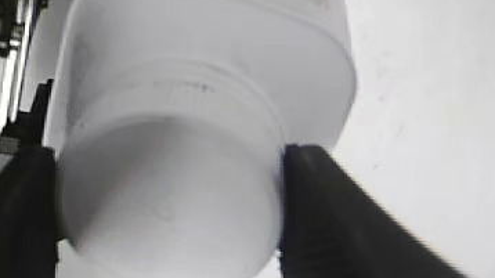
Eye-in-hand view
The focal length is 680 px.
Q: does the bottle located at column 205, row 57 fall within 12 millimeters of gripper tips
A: no
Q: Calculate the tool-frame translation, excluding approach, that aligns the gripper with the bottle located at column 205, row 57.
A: right: 6 millimeters, up: 25 millimeters
